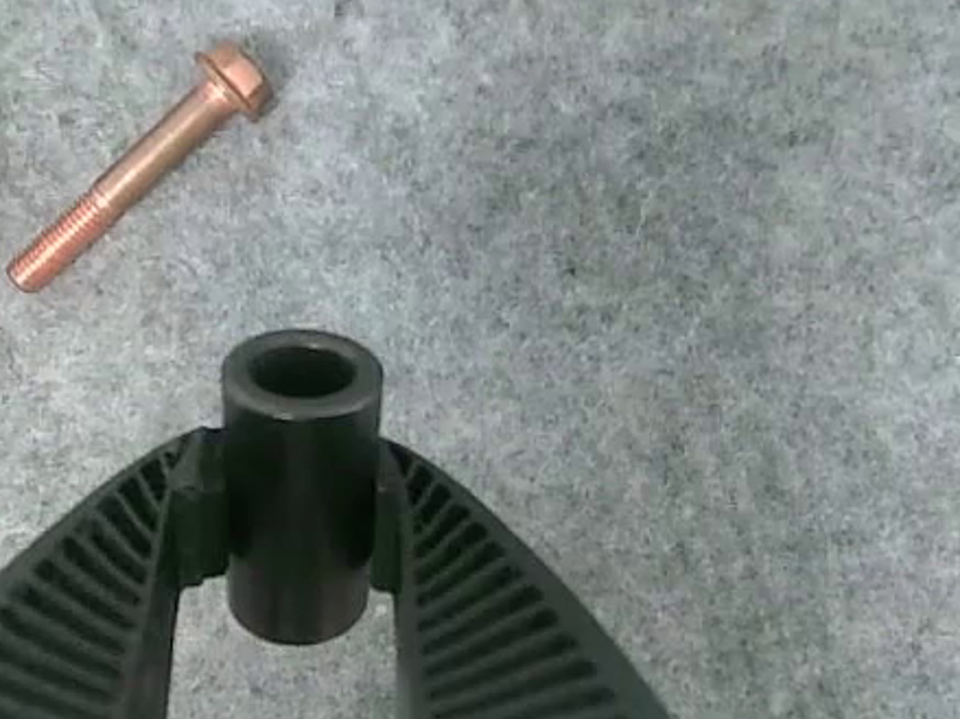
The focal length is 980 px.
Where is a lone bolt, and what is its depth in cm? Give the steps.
Position in the image: (136, 171)
Edges: (23, 289), (254, 59)
Apparent size = √((254 - 23)² + (289 - 59)²) = 326 px
Actual size ≈ 7.5 cm
Distance from the camera = focal length × actual size / apparent size = 980 × 7.5 / 326 = 22.5 cm
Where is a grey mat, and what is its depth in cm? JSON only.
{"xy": [683, 108], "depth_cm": 22.6}
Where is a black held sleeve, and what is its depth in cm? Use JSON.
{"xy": [302, 444], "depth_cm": 11.6}
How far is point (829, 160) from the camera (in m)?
0.223
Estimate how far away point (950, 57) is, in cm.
22.2
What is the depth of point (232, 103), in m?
0.223
